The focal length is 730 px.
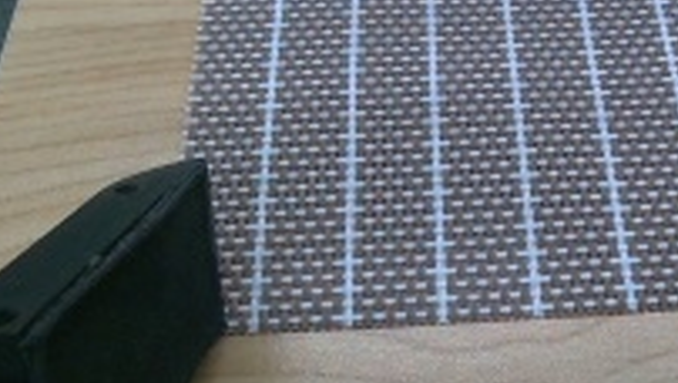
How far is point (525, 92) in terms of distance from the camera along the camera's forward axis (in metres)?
0.111

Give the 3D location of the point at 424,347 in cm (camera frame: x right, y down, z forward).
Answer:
(1.2, 2.1, 9.7)

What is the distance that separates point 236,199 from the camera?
0.112 m

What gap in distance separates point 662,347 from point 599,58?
47 mm

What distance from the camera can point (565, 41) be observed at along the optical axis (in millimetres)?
114

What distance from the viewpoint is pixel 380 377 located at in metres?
0.097

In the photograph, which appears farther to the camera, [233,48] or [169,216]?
[233,48]

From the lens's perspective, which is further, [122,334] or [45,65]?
[45,65]

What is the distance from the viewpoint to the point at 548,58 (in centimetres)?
11.3

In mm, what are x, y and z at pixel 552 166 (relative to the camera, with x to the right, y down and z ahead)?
(32, -4, 105)

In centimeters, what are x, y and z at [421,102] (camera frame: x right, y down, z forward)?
(1.3, -1.4, 11.4)

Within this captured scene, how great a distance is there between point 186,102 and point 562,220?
0.203 ft

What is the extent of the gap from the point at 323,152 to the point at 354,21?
0.025 meters

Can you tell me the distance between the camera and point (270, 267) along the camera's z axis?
0.106 m

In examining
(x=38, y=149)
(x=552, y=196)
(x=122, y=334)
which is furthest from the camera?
(x=38, y=149)

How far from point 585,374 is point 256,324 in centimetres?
4.4

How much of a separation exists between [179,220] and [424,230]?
1.40 inches

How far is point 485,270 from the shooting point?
0.100 m

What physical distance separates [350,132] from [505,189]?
1.00 inches

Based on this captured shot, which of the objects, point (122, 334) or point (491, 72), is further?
point (491, 72)

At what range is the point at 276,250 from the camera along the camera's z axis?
0.107 m

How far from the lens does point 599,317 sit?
94 mm

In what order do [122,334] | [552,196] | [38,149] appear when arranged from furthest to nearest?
1. [38,149]
2. [552,196]
3. [122,334]
